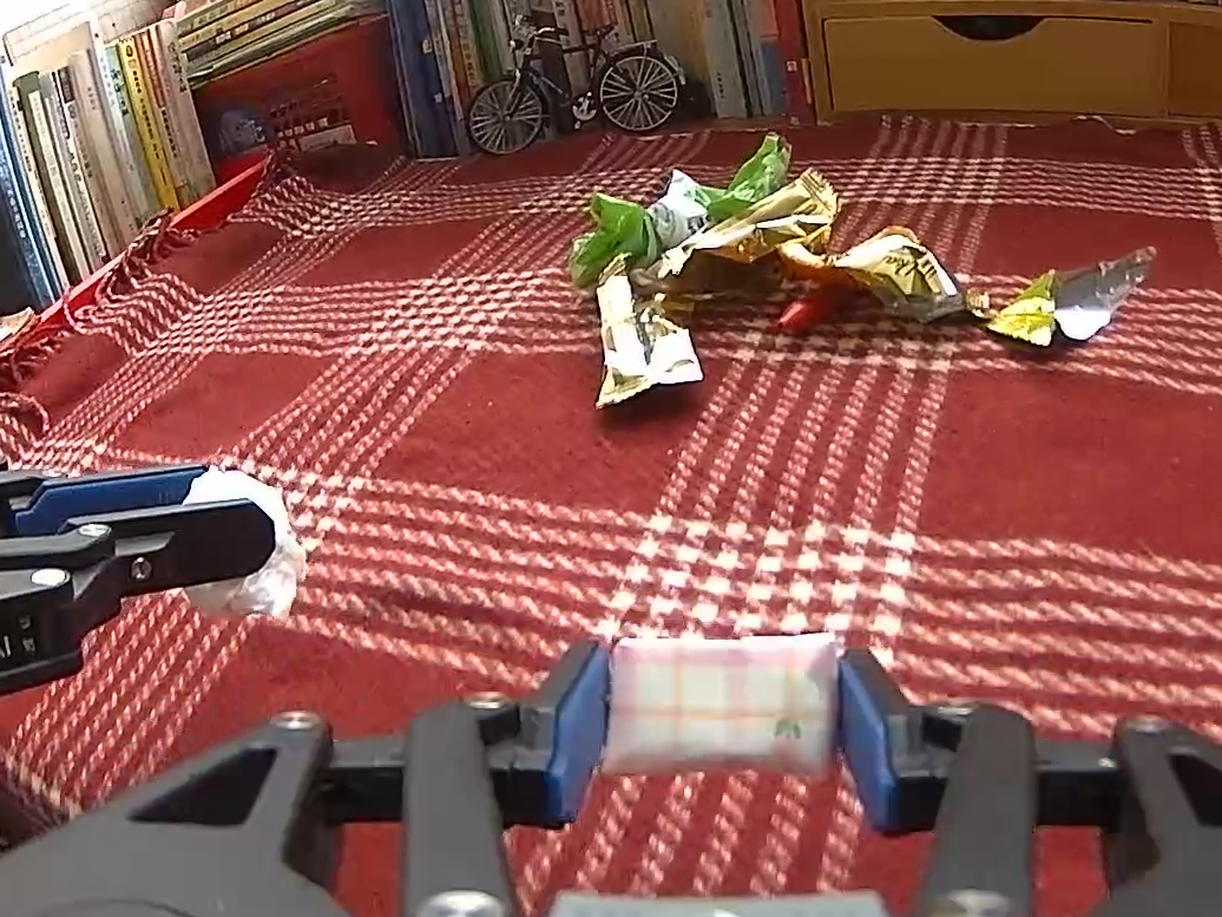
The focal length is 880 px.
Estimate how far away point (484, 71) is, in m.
0.690
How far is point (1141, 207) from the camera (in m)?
0.417
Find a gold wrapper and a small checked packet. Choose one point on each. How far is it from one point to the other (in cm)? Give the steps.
Gold wrapper: at (642, 331), depth ≈ 34.6 cm
Small checked packet: at (694, 703), depth ≈ 13.3 cm
Difference across the image ≈ 9.1 cm
Depth difference = 34.6 − 13.3 = 21.3 cm
Total distance = √(difference across the image² + depth difference²) = √(9.1² + 21.3²) = 23.2 cm
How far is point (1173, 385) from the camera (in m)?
0.294
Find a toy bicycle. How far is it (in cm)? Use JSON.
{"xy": [635, 86], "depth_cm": 66.5}
